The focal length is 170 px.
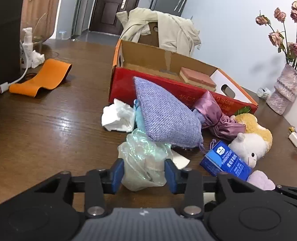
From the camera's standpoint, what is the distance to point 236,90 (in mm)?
395

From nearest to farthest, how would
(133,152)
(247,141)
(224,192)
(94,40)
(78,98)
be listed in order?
(224,192) → (133,152) → (247,141) → (78,98) → (94,40)

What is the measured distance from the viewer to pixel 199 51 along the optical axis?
1.739m

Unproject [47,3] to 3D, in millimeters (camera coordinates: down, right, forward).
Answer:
(-342, -290, 316)

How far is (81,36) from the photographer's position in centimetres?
331.4

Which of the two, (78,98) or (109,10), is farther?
(109,10)

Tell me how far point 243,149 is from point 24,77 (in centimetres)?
43.6

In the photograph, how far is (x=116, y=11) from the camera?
146.11 inches

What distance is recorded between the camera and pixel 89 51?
1.535ft

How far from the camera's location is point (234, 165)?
0.684 feet

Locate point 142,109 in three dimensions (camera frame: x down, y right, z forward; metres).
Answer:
(-0.012, -0.007, 0.184)

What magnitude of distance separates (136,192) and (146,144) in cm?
5.9

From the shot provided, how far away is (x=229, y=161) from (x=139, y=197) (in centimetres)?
13.5

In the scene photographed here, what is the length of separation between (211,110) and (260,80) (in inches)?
34.63

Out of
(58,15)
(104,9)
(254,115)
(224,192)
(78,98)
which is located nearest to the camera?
(224,192)

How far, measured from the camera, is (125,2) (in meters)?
3.565

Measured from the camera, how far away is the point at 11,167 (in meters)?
0.133

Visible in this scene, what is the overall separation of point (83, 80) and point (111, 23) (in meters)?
4.504

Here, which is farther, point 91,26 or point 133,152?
point 91,26

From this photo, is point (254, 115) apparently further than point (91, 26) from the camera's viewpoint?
No

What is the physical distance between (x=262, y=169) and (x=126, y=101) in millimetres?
299

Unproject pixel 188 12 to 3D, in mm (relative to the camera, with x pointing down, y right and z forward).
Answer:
(-1720, 643, 2181)

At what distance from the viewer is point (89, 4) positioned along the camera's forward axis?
3211 millimetres
